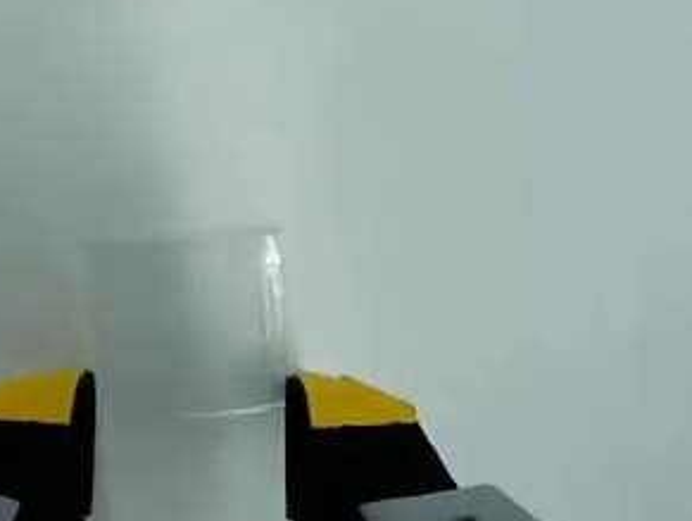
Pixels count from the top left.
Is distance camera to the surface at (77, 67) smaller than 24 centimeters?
yes
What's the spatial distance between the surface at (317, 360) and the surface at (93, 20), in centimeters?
11.7 centimeters
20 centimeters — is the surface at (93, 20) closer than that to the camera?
yes
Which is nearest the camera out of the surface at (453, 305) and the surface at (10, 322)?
the surface at (10, 322)
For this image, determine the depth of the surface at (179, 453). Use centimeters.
12.3 centimeters
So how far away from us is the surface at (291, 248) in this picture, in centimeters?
13.5 centimeters
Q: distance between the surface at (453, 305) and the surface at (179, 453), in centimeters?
8.7 centimeters
